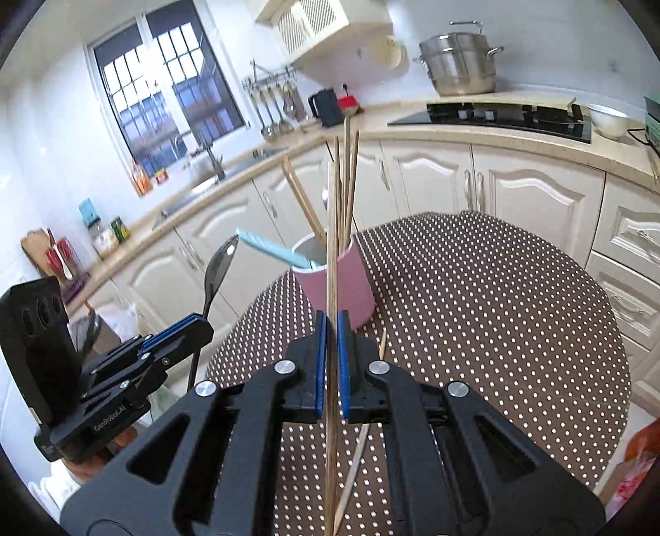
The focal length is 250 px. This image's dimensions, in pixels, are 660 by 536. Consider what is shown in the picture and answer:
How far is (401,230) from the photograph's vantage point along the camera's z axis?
17.88 inches

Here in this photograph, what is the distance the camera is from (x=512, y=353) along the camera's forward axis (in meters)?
0.203

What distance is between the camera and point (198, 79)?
1.256 meters

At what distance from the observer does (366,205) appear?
127.2cm

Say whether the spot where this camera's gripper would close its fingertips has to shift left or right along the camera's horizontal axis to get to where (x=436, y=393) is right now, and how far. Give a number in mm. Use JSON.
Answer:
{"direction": "right", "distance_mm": 32}

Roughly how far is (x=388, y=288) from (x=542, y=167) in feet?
1.681

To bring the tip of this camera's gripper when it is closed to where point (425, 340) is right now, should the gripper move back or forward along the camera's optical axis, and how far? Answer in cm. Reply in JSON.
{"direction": "forward", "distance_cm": 13.4}

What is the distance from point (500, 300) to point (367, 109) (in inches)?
67.52

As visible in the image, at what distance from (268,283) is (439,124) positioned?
42.97 inches

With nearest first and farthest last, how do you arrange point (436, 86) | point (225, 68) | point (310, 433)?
point (310, 433)
point (436, 86)
point (225, 68)

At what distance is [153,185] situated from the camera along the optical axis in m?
1.309

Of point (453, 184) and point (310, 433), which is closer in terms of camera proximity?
point (310, 433)

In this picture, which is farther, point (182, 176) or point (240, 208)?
point (182, 176)

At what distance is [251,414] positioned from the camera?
0.055 metres

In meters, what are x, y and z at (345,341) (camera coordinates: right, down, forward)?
(0.005, 0.033, 0.093)

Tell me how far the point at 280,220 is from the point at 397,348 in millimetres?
1058

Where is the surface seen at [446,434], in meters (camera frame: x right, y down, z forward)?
(0.033, 0.052, 0.054)

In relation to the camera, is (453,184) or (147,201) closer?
(453,184)

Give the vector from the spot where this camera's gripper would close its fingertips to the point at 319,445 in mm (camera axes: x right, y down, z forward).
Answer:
(-13, 154, 72)

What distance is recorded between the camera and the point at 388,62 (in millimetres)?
1156

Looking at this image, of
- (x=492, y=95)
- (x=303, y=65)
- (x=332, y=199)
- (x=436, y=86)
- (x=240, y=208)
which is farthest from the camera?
(x=303, y=65)

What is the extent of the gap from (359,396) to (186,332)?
0.356ft

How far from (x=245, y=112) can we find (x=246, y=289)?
118.3 cm

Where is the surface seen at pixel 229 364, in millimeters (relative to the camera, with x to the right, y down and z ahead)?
(-150, 162, 328)

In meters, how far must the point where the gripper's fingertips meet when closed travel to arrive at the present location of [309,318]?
0.235

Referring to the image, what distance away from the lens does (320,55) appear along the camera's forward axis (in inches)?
54.51

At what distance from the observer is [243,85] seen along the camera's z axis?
1353 millimetres
